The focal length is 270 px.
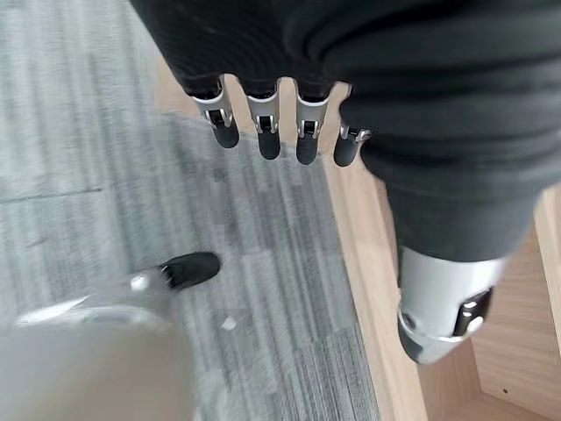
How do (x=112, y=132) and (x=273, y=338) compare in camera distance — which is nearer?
(x=112, y=132)

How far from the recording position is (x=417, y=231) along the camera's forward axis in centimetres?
7.0

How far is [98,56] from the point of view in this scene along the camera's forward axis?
54.0 centimetres

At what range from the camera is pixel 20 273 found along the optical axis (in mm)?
458

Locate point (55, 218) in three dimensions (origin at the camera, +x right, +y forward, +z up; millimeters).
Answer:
(-409, 486, 12)

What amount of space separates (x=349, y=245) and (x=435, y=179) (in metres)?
0.669

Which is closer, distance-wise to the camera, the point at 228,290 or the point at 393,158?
the point at 393,158

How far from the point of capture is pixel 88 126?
0.521 meters

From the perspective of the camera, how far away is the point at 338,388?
2.272ft

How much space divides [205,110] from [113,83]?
21.92 inches

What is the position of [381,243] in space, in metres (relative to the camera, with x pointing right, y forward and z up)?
(0.251, 0.722, -0.047)

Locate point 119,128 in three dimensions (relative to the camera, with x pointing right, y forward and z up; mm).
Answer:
(-330, 543, 192)

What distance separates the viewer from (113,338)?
191mm

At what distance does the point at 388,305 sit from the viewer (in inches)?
28.01

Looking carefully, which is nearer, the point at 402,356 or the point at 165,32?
the point at 165,32

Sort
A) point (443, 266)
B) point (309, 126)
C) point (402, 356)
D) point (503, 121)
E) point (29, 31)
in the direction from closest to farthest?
1. point (503, 121)
2. point (443, 266)
3. point (309, 126)
4. point (29, 31)
5. point (402, 356)

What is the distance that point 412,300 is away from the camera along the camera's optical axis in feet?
0.278

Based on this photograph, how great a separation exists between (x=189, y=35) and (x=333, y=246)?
685 millimetres

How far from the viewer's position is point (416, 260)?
75 mm

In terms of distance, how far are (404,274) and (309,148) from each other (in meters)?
0.118

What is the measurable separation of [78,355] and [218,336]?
1.462 feet

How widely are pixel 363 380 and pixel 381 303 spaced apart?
217mm

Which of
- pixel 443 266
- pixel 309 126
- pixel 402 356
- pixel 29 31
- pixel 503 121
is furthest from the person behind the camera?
pixel 402 356
